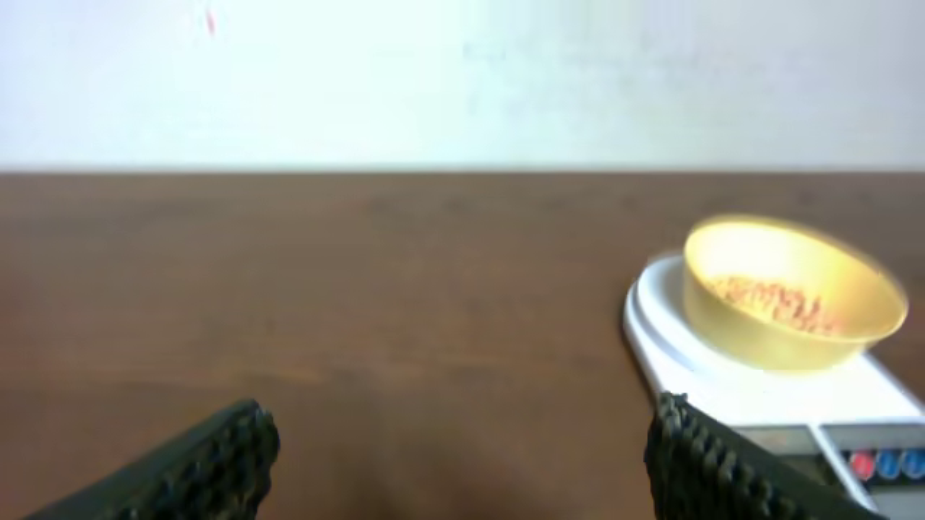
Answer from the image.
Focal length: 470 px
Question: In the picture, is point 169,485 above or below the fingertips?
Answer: below

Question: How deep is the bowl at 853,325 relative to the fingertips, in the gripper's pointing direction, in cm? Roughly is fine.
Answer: approx. 17 cm

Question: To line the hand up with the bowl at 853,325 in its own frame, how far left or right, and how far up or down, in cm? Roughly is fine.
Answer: right by 24 cm; down by 9 cm

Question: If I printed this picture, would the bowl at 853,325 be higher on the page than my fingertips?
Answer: yes

